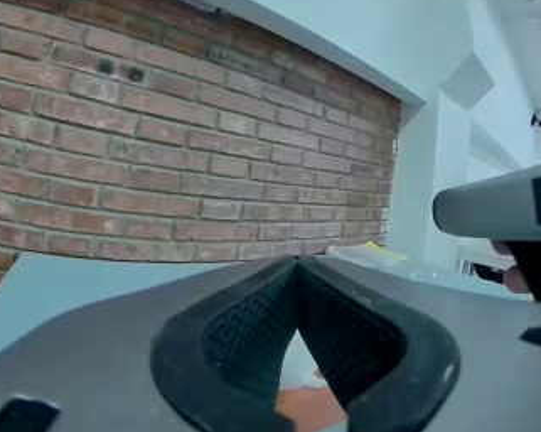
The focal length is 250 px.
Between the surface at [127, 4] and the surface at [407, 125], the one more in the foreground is the surface at [127, 4].
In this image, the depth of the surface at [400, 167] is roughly 1.021 m.
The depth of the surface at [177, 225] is 0.627 m.
